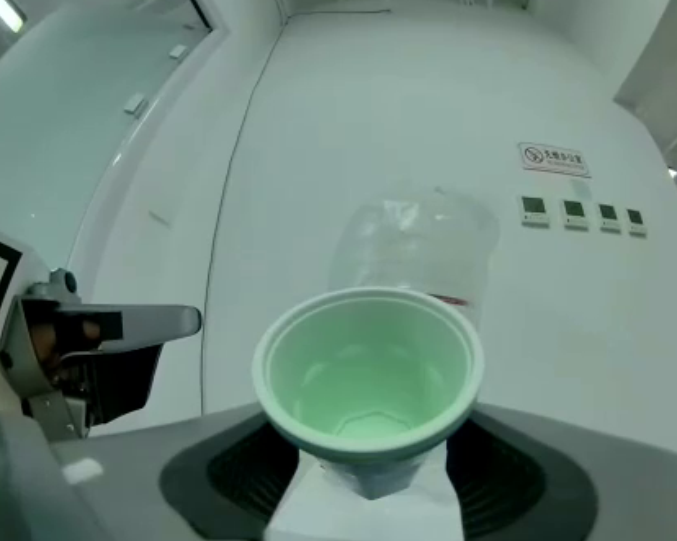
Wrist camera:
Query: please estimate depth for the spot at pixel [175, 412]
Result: 0.612 m.
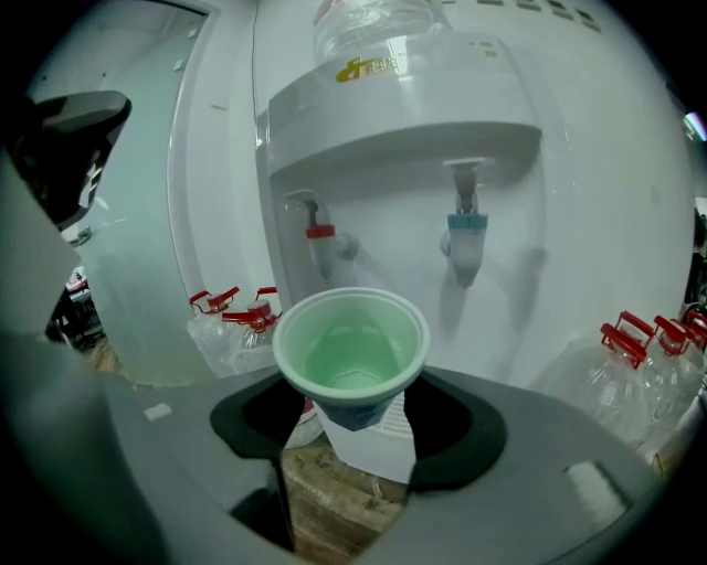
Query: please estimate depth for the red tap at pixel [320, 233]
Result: 0.130 m.
